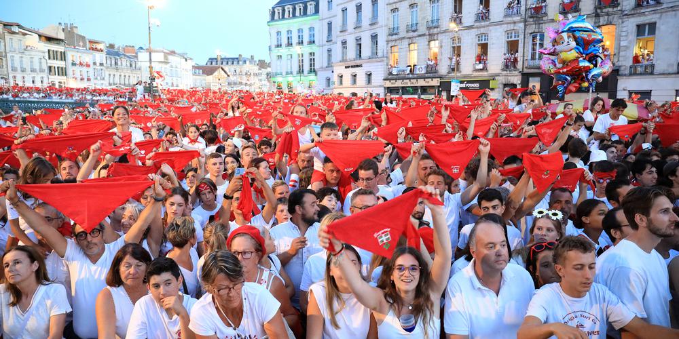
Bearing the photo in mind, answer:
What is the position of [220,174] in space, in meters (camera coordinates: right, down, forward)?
(-1.77, 0.08, 7.23)

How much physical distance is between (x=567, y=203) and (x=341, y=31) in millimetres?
47298

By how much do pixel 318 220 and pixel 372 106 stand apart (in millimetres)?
10134

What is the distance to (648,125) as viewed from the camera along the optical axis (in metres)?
9.19

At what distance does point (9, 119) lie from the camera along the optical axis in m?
14.8

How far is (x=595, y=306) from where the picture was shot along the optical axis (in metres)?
3.55

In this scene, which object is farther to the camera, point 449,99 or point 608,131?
point 449,99

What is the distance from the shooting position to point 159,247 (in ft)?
17.0

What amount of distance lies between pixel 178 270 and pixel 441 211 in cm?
219

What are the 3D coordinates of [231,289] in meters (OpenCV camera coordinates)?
(-0.78, 0.87, 3.52)

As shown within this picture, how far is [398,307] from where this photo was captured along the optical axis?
3.59m

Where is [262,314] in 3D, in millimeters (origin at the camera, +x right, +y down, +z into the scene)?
(-571, 1074, 3615)

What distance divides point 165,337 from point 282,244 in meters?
1.64

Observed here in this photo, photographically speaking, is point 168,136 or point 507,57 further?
point 507,57

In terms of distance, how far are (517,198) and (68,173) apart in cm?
621

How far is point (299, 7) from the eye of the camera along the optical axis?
64250mm

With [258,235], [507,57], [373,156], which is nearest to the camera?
[258,235]

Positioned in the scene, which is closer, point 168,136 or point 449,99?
point 168,136

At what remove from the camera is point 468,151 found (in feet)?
22.8

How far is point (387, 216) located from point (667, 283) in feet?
7.75

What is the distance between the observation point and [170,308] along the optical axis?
12.6 ft

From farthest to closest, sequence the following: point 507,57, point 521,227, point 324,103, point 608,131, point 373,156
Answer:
point 507,57 > point 324,103 > point 608,131 > point 373,156 > point 521,227

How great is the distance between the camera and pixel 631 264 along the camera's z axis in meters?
3.80
